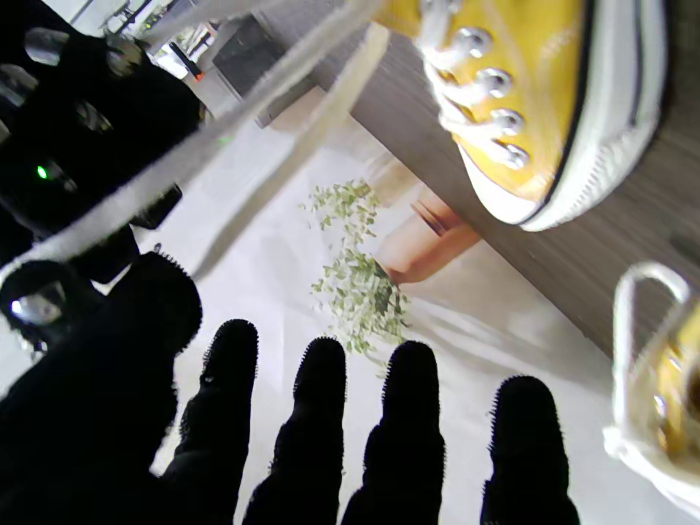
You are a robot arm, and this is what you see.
Of pixel <544, 324> and pixel <528, 20>, the one in front from the camera's view is pixel <528, 20>.
The distance from the camera to pixel <676, 234> is 19.6 centimeters.
The depth of pixel <376, 357> is 45.8 centimeters.
The depth at pixel <563, 355> is 38.7 centimeters.
From where the picture was taken, pixel <453, 499> is about 37.1 centimeters away.
The range from the camera to pixel <577, 156> is 14.8 centimeters.
The direct distance between pixel <528, 20> and pixel <563, 355> works out to 34.2 centimeters.
